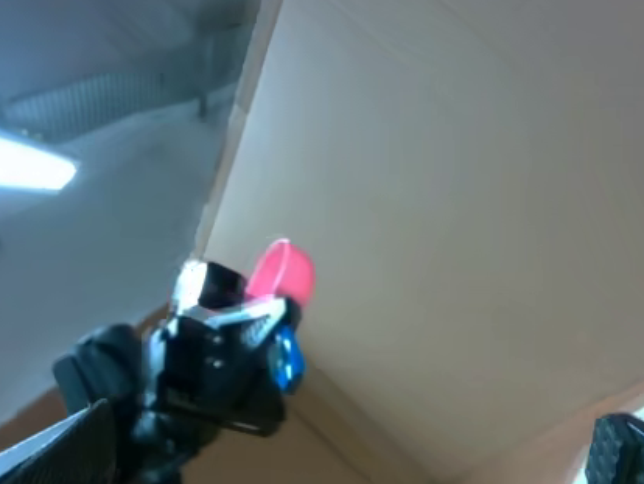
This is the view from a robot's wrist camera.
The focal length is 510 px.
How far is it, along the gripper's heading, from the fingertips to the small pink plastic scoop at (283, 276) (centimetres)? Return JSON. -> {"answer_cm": 28.0}
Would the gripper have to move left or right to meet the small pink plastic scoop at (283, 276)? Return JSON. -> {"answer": "left"}
